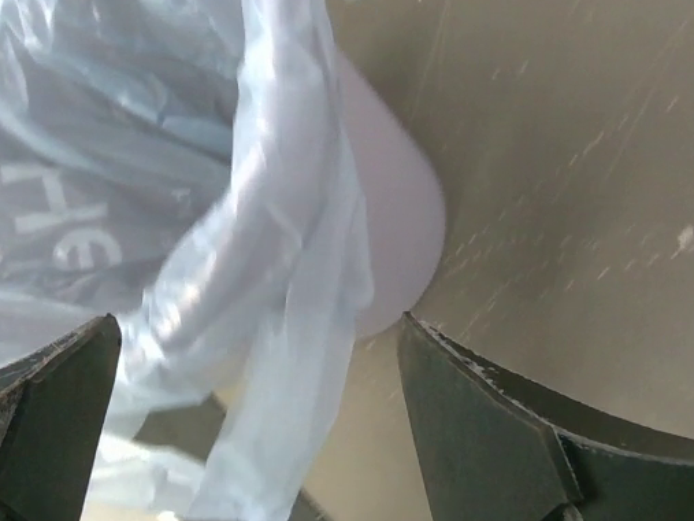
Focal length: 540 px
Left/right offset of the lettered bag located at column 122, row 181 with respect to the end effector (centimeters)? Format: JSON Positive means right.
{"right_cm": -8.9}
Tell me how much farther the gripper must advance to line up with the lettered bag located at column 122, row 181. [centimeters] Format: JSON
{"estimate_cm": 17.2}
